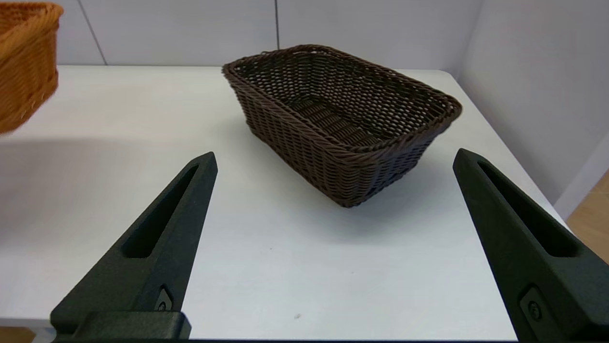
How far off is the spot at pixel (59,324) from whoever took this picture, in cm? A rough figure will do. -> 6 centimeters
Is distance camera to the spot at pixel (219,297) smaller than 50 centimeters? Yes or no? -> yes
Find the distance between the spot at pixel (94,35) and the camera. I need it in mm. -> 717 millimeters
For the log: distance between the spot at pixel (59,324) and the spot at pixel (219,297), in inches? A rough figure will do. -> 11 inches
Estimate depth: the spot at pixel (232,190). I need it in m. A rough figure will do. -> 0.43 meters
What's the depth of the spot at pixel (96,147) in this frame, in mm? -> 484 millimeters
